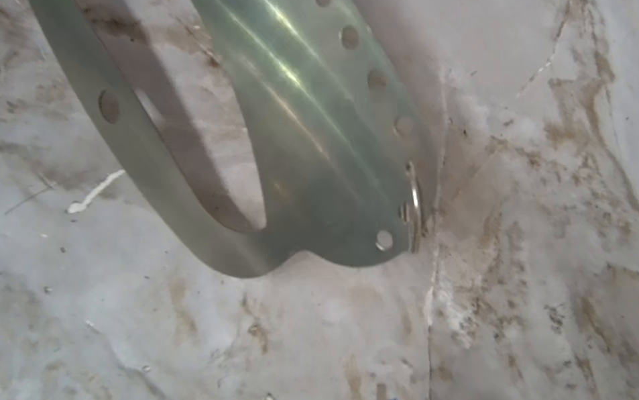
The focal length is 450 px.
Input: Need depth of pixel (434, 391) from the camera. In cm, please.
Output: 12.9 cm
Input: How much distance lies between pixel (443, 117) and pixel (113, 182), point to point (cm)?
Output: 10.6 cm
Input: Judging from the image, how far is pixel (135, 236) from pixel (422, 170) (cm)?
Output: 8.8 cm
Input: how far away is pixel (443, 117) from the camera in this shot
In cm, please.
Output: 15.7 cm
Input: Could you estimate how far pixel (135, 236) is from the camera (cm)?
Output: 13.8 cm
